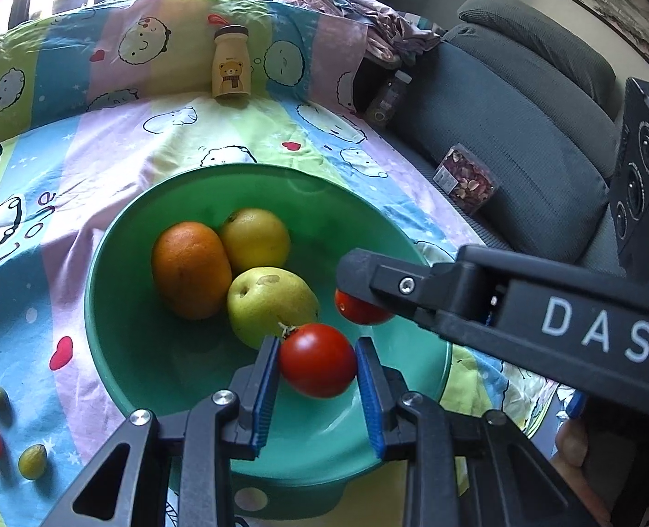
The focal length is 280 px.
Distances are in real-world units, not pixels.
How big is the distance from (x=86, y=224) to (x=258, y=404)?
19.4 centimetres

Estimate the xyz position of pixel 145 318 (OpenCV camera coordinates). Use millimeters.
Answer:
(-108, 32, 144)

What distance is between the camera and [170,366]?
0.147 m

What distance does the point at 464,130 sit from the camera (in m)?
0.530

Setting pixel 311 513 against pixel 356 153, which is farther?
pixel 356 153

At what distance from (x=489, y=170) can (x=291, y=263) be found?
0.493m

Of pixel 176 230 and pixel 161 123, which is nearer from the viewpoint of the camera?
pixel 176 230

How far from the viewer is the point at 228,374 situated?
165 millimetres

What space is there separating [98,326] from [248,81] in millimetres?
462

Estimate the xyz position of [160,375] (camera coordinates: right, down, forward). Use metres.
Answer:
(-0.094, 0.064, 0.133)

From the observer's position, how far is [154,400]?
10.9 centimetres

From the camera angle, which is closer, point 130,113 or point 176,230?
point 176,230

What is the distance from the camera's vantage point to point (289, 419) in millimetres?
159

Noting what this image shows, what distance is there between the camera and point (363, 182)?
0.400m

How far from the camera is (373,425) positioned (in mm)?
74

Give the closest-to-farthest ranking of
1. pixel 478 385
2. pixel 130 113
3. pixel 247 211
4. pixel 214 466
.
pixel 214 466 → pixel 247 211 → pixel 478 385 → pixel 130 113

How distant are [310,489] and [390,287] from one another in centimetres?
7.9

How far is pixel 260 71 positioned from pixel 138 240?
1.615ft

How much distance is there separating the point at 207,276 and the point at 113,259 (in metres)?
0.058

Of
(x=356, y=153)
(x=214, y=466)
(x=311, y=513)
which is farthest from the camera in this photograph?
(x=356, y=153)

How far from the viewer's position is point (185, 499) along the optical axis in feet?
0.122

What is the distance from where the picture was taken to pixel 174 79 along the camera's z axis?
1.203 ft

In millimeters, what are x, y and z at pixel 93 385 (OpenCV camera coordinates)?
(-135, 70, 112)
